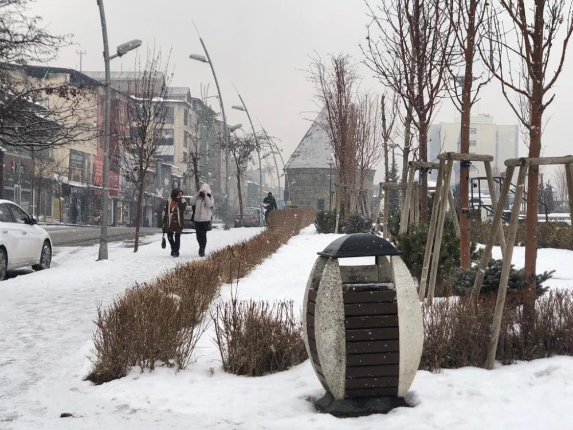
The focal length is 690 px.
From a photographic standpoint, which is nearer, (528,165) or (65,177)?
(528,165)

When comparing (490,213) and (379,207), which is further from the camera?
(490,213)

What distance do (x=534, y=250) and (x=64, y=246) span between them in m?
18.7

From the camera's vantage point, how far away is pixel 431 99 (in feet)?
33.6

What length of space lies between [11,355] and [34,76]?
15.2 metres

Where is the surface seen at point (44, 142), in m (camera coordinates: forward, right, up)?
(16.67, -5.82, 1.75)

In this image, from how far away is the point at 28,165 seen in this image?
48.4 metres

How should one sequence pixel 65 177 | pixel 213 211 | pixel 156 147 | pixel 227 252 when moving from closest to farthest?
pixel 227 252
pixel 156 147
pixel 65 177
pixel 213 211

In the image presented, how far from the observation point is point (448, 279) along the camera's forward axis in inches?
345

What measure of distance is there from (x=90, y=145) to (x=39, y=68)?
7.71 metres

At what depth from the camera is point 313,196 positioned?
77.9 metres

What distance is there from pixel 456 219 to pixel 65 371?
189 inches

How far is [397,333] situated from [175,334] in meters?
2.13

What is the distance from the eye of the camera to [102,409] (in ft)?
16.1

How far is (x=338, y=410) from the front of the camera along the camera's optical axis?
15.0ft

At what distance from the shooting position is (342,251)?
458 cm

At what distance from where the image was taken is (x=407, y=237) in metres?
9.49

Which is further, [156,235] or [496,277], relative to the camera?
[156,235]

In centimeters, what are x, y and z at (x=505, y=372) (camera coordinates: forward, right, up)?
(527, 167, -120)

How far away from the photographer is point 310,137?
247 ft

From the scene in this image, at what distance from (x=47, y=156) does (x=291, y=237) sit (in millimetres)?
34385

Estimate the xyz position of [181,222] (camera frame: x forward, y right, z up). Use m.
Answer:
(17.45, -2.65, -0.18)

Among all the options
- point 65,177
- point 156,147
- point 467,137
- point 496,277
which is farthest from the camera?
point 65,177
